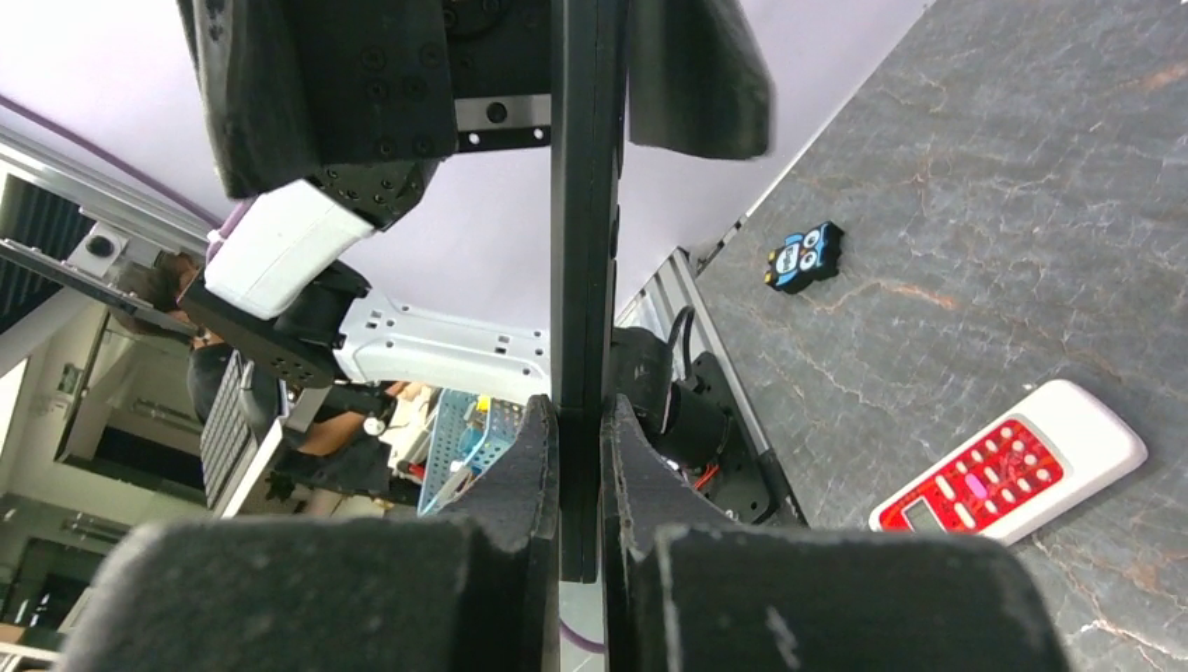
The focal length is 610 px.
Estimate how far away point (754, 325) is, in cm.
57.0
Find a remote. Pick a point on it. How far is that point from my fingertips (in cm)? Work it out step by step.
Where the fingertips would meet: pixel (584, 406), depth: about 15.0 cm
Remote: pixel (1058, 447), depth: about 29.3 cm
Forward = object depth - fingertip depth = 29.3 - 15.0 = 14.3 cm
Right of the fingertips: about 23.0 cm
Down from the fingertips: about 3.7 cm
Straight-line distance = sqrt(forward^2 + right^2 + down^2) = sqrt(14.3^2 + 23.0^2 + 3.7^2) = 27.3 cm
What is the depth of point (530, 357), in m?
0.461
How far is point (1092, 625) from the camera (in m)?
0.267
